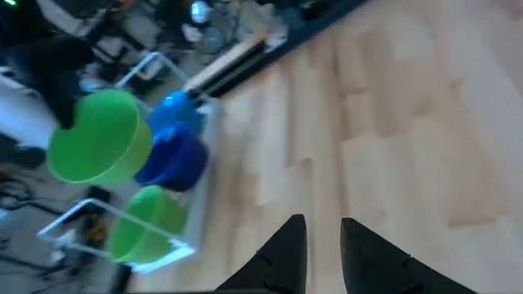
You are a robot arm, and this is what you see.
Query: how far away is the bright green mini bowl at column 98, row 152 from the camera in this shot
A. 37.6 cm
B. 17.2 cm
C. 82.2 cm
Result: A. 37.6 cm
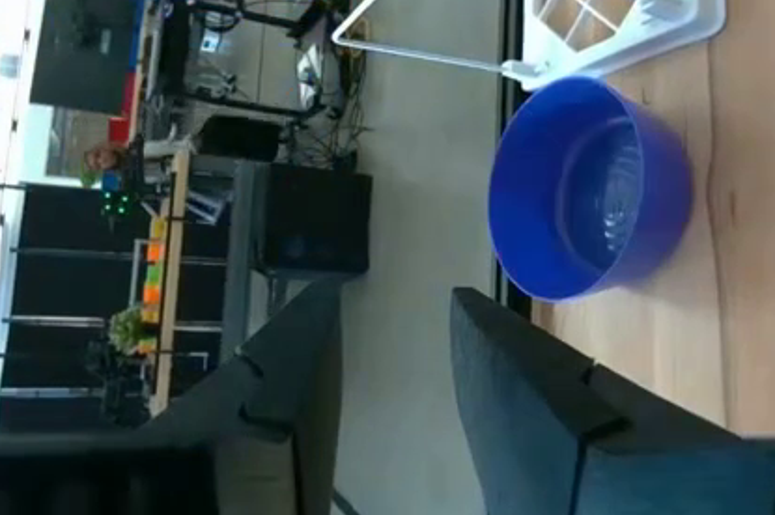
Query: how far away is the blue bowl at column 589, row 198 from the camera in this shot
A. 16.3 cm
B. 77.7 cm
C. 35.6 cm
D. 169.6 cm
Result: C. 35.6 cm
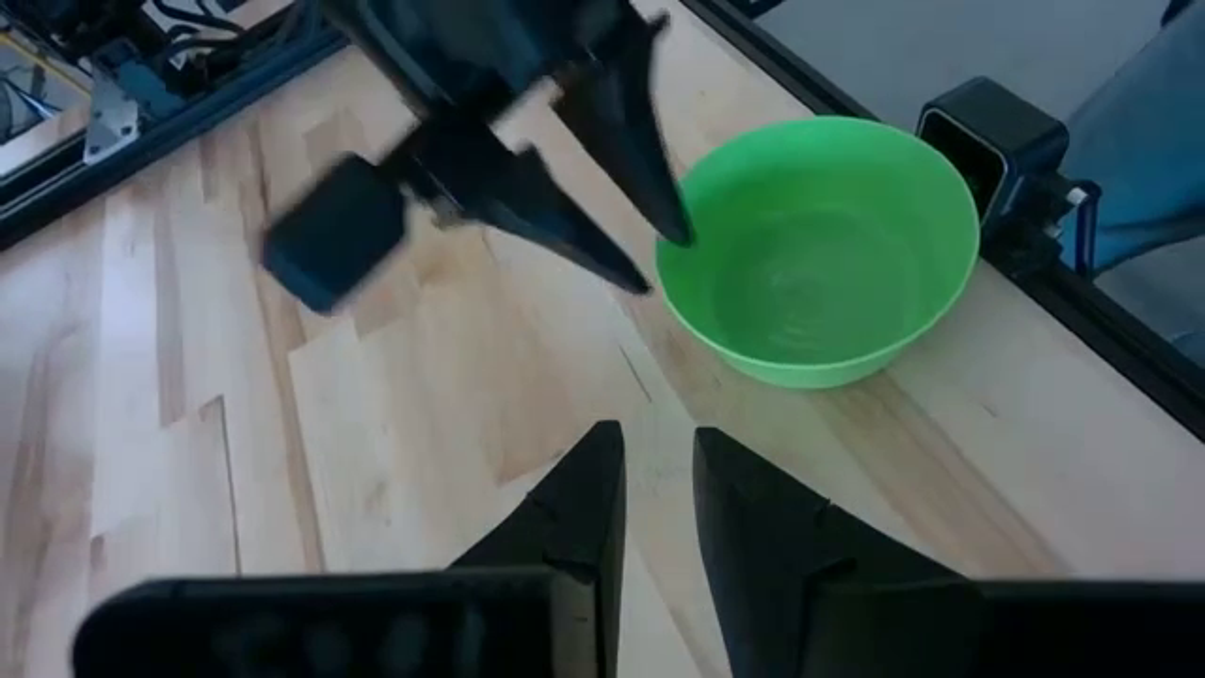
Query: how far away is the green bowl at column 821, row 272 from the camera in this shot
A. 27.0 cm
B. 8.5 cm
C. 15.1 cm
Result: A. 27.0 cm
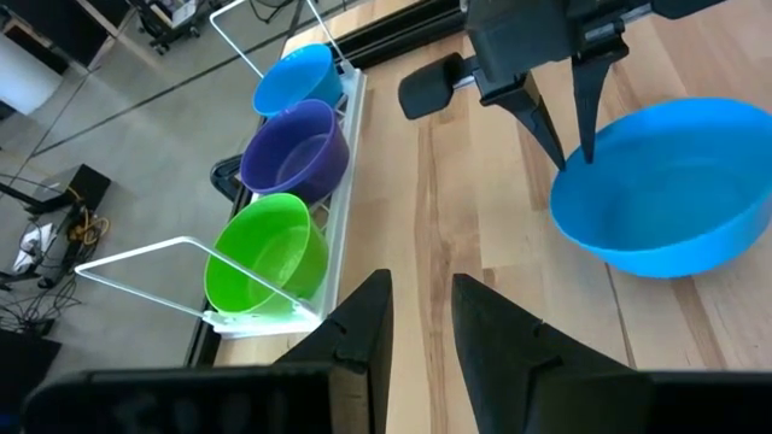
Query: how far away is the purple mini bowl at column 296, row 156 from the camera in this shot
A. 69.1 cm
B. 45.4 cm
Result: B. 45.4 cm
